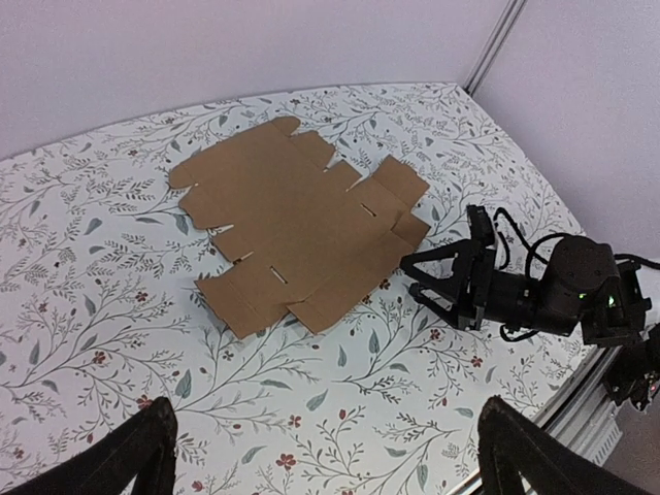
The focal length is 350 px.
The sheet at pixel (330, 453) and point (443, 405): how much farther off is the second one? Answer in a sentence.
The difference in camera distance, point (443, 405) minus the sheet at pixel (330, 453), is 5.4 centimeters.

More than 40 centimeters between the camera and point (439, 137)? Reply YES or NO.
YES

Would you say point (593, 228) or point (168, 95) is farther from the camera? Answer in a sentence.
Of point (593, 228) and point (168, 95), the one with the larger depth is point (593, 228).

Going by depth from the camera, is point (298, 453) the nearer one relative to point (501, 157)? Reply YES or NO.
YES

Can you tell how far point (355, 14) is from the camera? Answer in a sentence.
Along the camera's viewing axis, point (355, 14) is 56.3 centimeters out.

